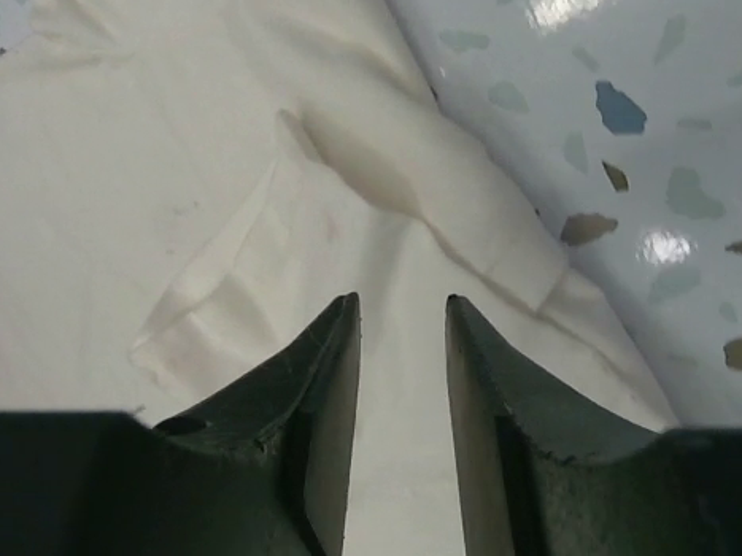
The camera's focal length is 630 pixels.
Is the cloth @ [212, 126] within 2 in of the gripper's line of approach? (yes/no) no
